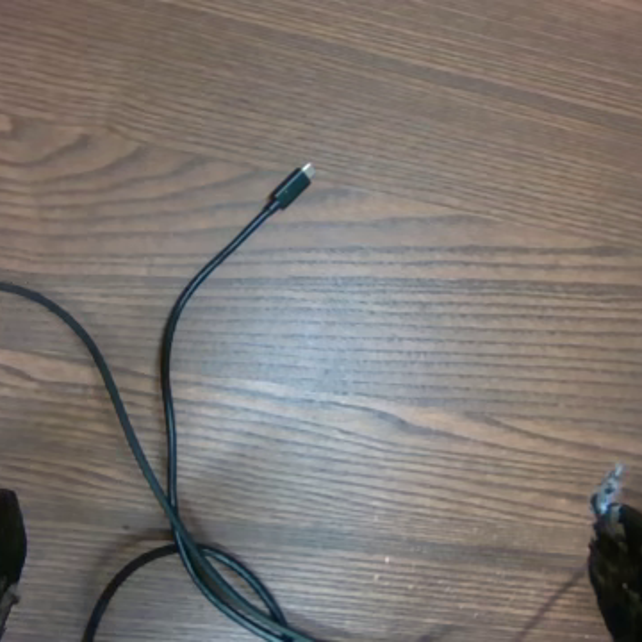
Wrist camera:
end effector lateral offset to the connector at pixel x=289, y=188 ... left: 1.6 centimetres
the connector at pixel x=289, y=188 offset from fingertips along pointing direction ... 26.1 centimetres
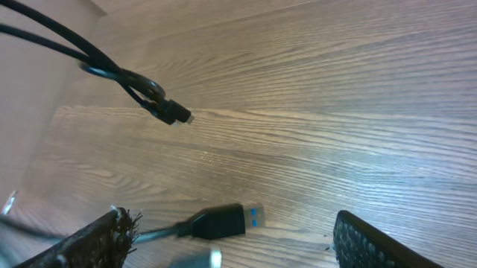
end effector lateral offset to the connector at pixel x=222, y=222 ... left: 2.2 centimetres
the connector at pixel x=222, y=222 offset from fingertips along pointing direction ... 19.6 centimetres
